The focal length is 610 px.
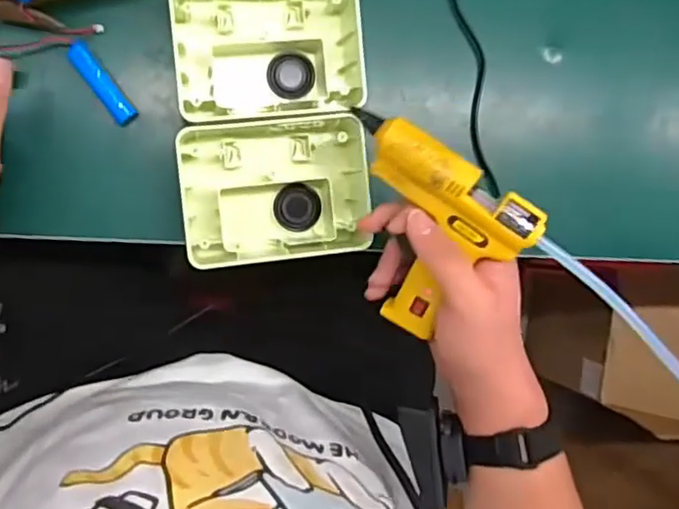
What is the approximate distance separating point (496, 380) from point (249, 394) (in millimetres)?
190

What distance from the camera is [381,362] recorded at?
0.62 meters

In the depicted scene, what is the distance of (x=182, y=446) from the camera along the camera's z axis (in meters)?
0.40

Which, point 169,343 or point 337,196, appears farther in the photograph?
point 169,343

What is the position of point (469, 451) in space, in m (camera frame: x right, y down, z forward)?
(0.085, 0.131, 0.441)

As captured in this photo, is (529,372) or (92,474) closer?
(92,474)

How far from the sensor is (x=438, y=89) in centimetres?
52.4

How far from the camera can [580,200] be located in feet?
2.88

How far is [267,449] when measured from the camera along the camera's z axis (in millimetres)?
413

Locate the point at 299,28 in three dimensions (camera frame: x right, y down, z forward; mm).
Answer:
(-33, -183, 480)

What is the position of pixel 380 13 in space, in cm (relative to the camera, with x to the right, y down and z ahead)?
(3.2, -19.9, 49.2)

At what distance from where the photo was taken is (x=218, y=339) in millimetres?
612

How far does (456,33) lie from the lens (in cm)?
51.5

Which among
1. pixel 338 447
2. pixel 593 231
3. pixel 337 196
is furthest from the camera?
pixel 593 231

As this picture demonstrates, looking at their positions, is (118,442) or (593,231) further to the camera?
(593,231)

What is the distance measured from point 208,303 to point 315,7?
300 millimetres

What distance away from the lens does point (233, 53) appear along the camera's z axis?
46.4 cm

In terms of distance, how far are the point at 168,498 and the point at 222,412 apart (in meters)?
0.09

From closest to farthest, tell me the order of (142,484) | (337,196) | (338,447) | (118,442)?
(142,484), (118,442), (338,447), (337,196)

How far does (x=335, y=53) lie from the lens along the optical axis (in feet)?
1.63

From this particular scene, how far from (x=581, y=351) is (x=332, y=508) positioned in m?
0.94

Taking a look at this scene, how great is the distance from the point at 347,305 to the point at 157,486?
297mm

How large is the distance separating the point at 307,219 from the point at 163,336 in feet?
0.67
